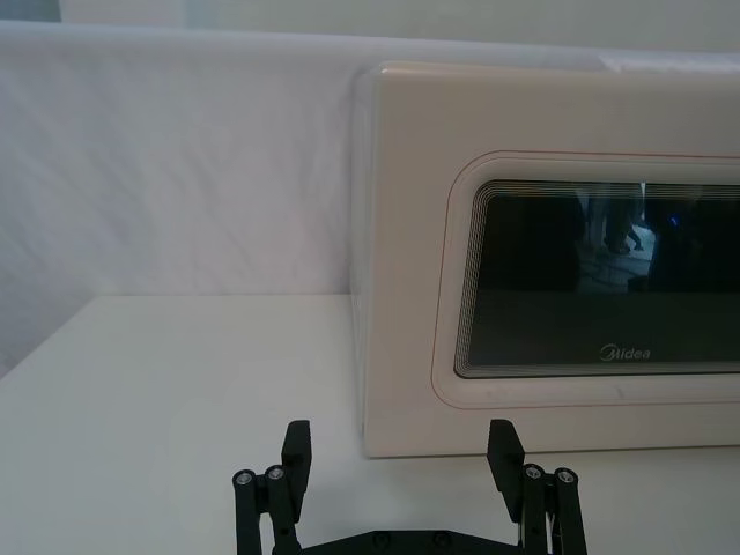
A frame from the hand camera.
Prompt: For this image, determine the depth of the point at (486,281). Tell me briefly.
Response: Its depth is about 25.9 cm.

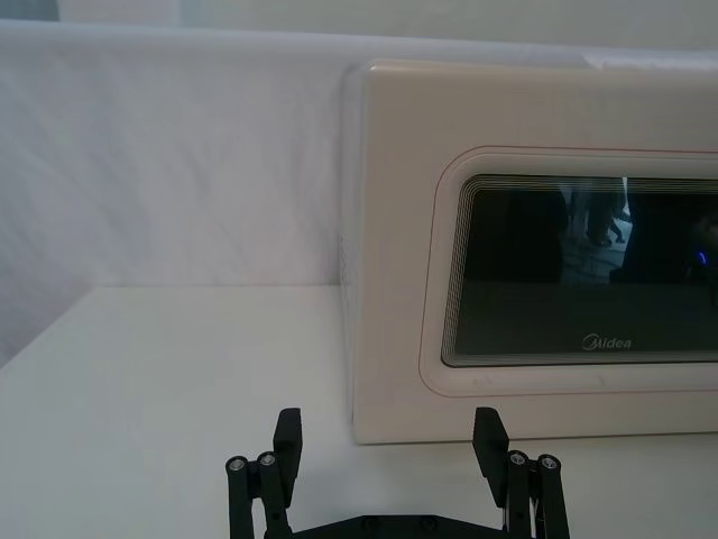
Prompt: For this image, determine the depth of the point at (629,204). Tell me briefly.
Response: Its depth is about 25.2 cm.

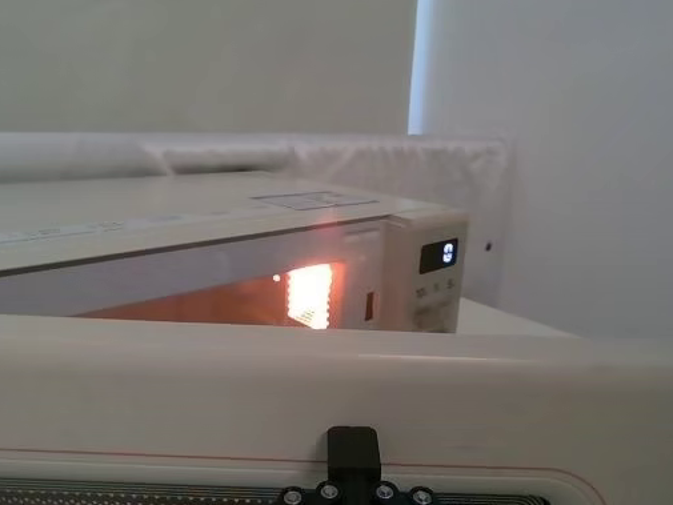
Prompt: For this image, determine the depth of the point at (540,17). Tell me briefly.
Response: Its depth is about 93.0 cm.

